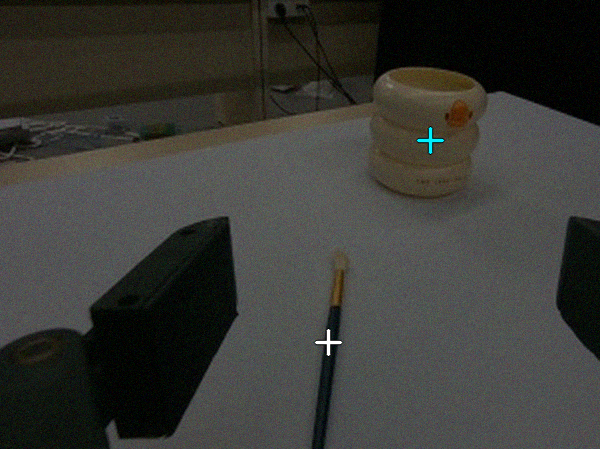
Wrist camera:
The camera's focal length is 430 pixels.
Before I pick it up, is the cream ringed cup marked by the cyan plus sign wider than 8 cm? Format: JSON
{"value": true}
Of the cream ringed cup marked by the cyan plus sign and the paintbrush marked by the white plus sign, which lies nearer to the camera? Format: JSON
{"value": "paintbrush"}
